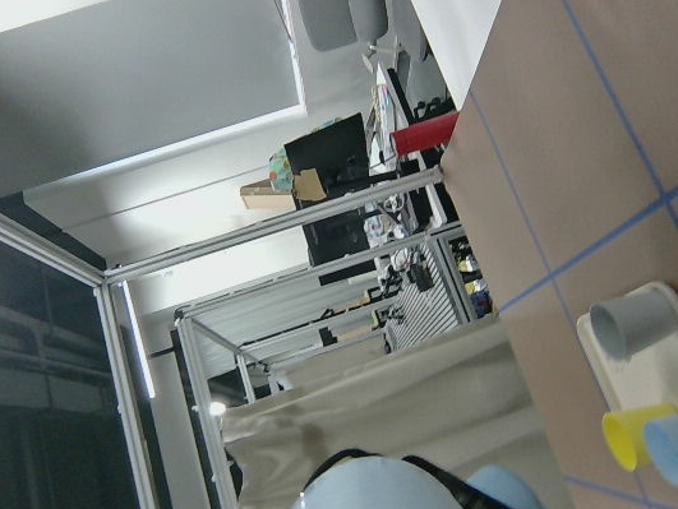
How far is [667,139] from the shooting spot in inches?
25.37

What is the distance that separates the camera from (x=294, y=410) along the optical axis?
196.6cm

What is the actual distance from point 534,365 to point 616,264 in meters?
0.532

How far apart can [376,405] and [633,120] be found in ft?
4.803

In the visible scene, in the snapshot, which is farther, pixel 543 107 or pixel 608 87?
pixel 543 107

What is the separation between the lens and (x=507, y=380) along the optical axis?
1.980 meters

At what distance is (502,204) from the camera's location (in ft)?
3.925

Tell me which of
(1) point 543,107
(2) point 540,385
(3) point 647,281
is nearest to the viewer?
(3) point 647,281

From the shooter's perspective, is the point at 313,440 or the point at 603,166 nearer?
the point at 603,166

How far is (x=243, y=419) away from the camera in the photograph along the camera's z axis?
6.374 feet

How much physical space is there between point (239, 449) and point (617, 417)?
1384 mm

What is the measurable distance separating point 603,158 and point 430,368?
1.299 metres

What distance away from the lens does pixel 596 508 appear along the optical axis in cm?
121.7

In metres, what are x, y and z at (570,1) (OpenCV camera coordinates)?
(0.291, -0.319, 0.739)

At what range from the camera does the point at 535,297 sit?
117.7cm

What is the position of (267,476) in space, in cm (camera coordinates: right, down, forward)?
(-23.4, 72.6, 194.0)

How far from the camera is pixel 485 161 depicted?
1205mm

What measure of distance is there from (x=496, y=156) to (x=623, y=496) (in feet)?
2.182

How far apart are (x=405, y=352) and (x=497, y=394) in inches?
13.05

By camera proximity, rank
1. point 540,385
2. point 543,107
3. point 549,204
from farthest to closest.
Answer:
point 540,385, point 549,204, point 543,107

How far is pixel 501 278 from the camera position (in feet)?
4.441

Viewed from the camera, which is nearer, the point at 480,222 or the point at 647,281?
the point at 647,281

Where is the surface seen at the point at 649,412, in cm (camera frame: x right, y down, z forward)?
(41.0, 20.9, 78.4)
